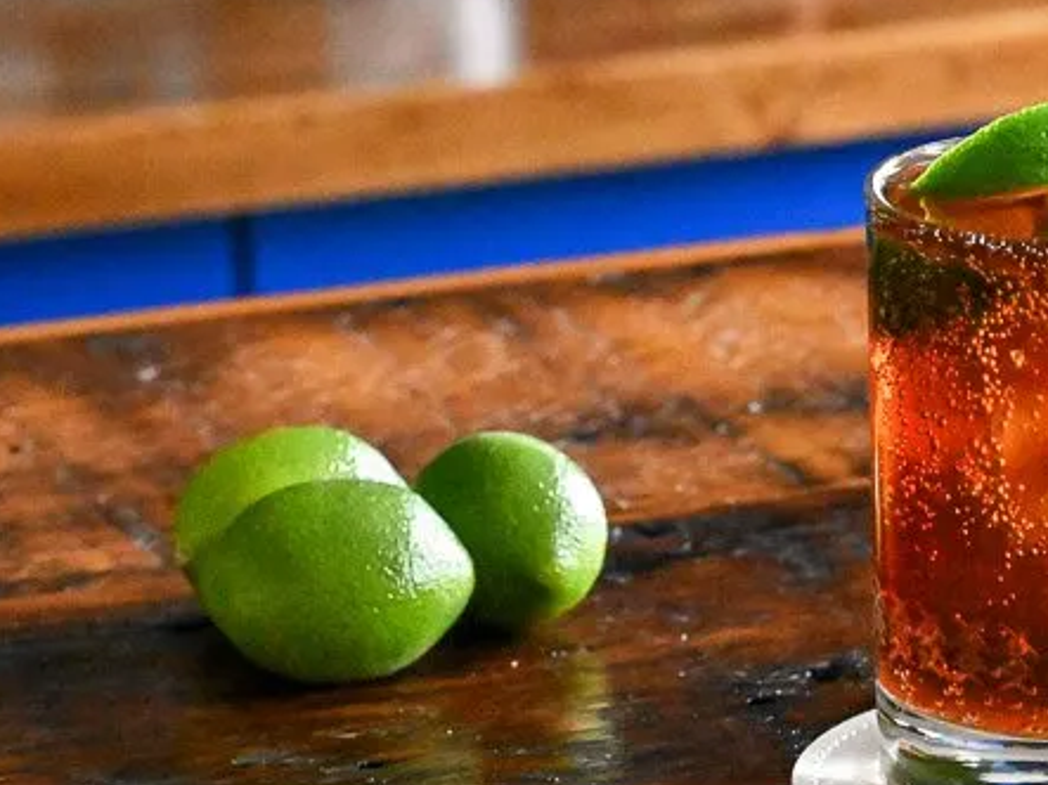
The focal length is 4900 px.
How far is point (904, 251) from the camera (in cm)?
87.3
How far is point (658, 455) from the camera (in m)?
1.088
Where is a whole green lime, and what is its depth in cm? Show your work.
Location: (334, 580)
Edges: (197, 587), (471, 573)
Size in the image = sqrt((471 - 197)**2 + (587 - 573)**2) = 274 px
Real size ~ 5.3 cm
Distance = focal length * real size / size in the image = 4900 * 5.3 / 274 = 94.8 cm
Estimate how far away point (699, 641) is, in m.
0.973
